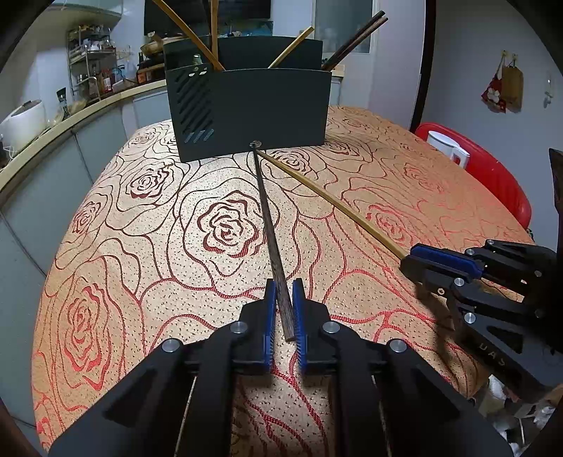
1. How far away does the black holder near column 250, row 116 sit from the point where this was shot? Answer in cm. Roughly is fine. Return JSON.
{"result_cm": 24}
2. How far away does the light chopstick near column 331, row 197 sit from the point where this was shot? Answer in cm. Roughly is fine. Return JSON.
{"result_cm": 20}
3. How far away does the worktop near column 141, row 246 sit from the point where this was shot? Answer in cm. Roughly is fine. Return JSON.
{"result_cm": 15}
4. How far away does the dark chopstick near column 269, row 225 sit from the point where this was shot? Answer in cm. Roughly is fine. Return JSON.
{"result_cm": 17}
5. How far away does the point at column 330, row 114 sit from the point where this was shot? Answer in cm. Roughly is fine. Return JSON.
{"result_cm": 45}
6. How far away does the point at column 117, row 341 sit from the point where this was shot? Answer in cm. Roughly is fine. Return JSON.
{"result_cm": 10}
